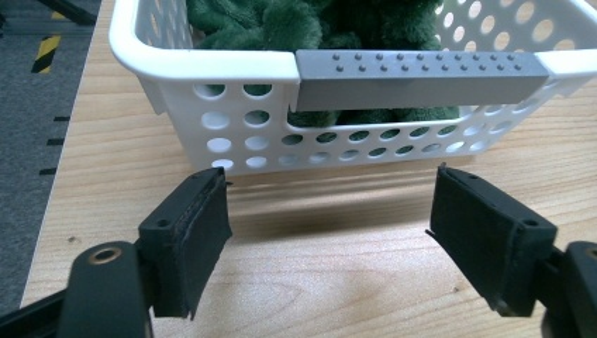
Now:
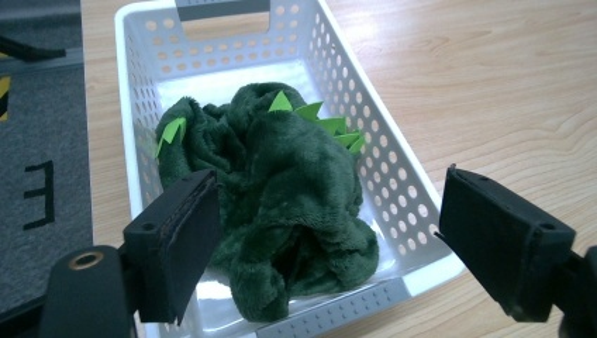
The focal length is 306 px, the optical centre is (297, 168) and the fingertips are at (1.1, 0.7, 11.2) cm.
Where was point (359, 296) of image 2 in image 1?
[469, 54]
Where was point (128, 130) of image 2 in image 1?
out of view
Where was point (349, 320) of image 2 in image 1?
[453, 75]
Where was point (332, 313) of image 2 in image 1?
[425, 60]
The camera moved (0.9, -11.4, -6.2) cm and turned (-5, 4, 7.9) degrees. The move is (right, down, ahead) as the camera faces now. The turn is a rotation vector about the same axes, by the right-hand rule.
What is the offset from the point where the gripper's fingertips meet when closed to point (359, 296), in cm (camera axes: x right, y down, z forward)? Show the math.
In image 1: (469, 54)
Lens distortion: small
With the camera's turn undone = (469, 54) rotated by (5, -4, -7.9) degrees = (429, 6)
Disparity in y = 6 - 296 = -290 px
Pixels from centre = 6 - 168 = -162 px
Depth = (focal length * move down - pixels from centre * move ahead) / disparity = (306 * (-11.4) - (-162) * (-6.2)) / (-290) = (-3488.4 - 1004.4) / (-290) = -4492.8 / (-290) = 15.5 cm
Right of the camera = (x - centre x) * depth / focal length = (359 - 297) * 15.5 / 306 = 3.1 cm
Down from the camera = (y - centre y) * depth / focal length = (296 - 168) * 15.5 / 306 = 6.5 cm
From the fingertips = (right, down, depth) - fingertips = (3.1, 6.5, 15.5) - (1.1, 0.7, 11.2) = (2.0, 5.8, 4.3) cm
Between the fingers? no
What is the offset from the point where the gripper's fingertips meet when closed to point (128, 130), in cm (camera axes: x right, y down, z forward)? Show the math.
In image 1: out of view, so can't triangulate
Depth by eye: about 18.5 cm
Right of the camera = (x - centre x) * depth / focal length = (128 - 297) * 18.5 / 306 = -10.2 cm
Down from the camera = (y - centre y) * depth / focal length = (130 - 168) * 18.5 / 306 = -2.3 cm
From the fingertips = (right, down, depth) - fingertips = (-10.2, -2.3, 18.5) - (1.1, 0.7, 11.2) = (-11.3, -3.0, 7.3) cm
Between the fingers? no
